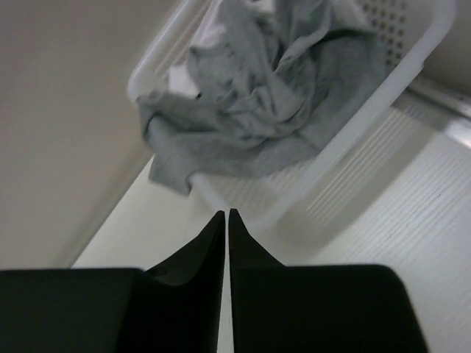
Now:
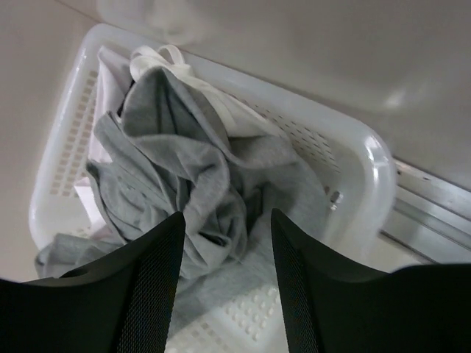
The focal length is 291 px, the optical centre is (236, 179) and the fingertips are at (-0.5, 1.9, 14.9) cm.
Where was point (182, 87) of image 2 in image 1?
out of view
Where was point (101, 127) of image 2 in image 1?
[227, 2]
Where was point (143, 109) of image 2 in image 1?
out of view
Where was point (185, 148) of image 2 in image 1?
[302, 2]
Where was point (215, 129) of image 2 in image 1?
out of view
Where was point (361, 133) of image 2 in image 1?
out of view
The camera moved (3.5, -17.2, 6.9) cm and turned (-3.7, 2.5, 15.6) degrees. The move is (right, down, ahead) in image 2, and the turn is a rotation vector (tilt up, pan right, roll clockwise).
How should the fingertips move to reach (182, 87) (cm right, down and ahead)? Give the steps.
Match in image 1: out of view, so can't triangulate
Depth by eye ~ 18.6 cm
Right of the camera = (x - centre x) * depth / focal length = (182 - 236) * 18.6 / 291 = -3.5 cm
Down from the camera = (y - centre y) * depth / focal length = (87 - 179) * 18.6 / 291 = -5.9 cm
From the fingertips = (right, down, depth) - fingertips = (-3.5, -5.9, 18.6) - (-0.5, 1.9, 14.9) = (-3.0, -7.8, 3.7) cm
Between the fingers? no
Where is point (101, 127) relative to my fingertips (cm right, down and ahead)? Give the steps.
Match in image 1: (227, 2)
Lens distortion: small
With the camera's turn undone = (227, 2) rotated by (3.7, -2.5, -15.6) degrees = (162, -14)
Disparity in y = -14 - 127 = -141 px
Pixels from centre = -14 - 179 = -193 px
Depth = (focal length * move down - pixels from centre * move ahead) / disparity = (291 * (-17.2) - (-193) * 6.9) / (-141) = (-5005.2 - (-1331.7)) / (-141) = -3673.5 / (-141) = 26.1 cm
Right of the camera = (x - centre x) * depth / focal length = (101 - 236) * 26.1 / 291 = -12.1 cm
Down from the camera = (y - centre y) * depth / focal length = (127 - 179) * 26.1 / 291 = -4.7 cm
From the fingertips = (right, down, depth) - fingertips = (-12.1, -4.7, 26.1) - (-0.5, 1.9, 14.9) = (-11.6, -6.6, 11.2) cm
Between the fingers? no
